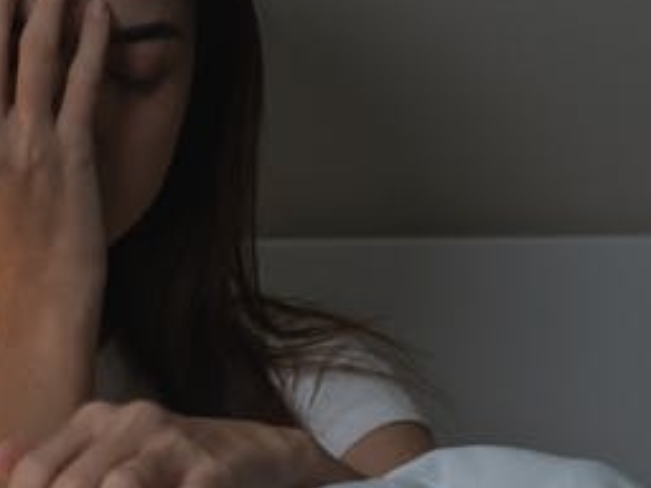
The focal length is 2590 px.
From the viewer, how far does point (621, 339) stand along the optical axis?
6.76 feet

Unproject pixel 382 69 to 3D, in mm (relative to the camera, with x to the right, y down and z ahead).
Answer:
(45, -140, 2119)

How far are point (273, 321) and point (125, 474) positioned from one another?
2.07ft

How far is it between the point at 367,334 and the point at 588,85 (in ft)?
1.60

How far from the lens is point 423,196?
214 cm

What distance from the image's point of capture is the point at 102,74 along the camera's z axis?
1.55 metres

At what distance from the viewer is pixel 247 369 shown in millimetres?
1749

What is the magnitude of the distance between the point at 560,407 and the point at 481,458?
0.76 meters

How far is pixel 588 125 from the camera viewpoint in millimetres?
2214

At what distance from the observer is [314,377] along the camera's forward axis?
5.75 feet

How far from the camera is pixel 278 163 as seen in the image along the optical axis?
208 cm

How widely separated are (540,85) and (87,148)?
2.46 feet

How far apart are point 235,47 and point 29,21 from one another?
22 centimetres

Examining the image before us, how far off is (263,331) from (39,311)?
30 cm

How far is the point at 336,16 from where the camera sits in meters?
2.10

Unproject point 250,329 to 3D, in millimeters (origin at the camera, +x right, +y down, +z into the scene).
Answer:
(-51, 58, 1773)

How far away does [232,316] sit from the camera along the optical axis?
1758mm

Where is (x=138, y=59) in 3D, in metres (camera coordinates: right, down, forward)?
(-0.11, -0.11, 1.57)
